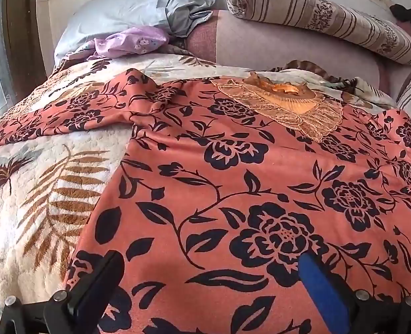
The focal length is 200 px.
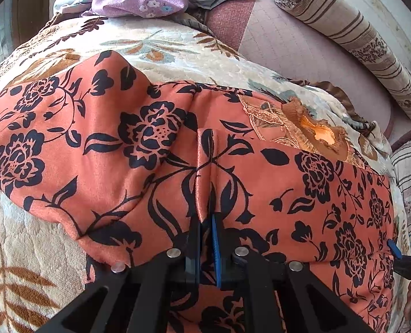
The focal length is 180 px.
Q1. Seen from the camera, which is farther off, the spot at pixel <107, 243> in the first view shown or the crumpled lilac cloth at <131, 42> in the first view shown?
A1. the crumpled lilac cloth at <131, 42> in the first view shown

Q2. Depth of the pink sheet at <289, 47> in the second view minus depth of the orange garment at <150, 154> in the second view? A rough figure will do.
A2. approximately 21 cm

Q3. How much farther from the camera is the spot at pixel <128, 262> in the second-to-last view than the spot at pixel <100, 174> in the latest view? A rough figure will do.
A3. 2 cm

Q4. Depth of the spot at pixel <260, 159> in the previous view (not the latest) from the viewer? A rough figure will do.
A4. approximately 20 cm

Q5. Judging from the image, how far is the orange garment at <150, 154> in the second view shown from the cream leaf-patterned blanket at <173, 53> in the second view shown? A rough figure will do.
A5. approximately 23 cm

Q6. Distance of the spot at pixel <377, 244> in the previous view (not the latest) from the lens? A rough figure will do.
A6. approximately 12 cm

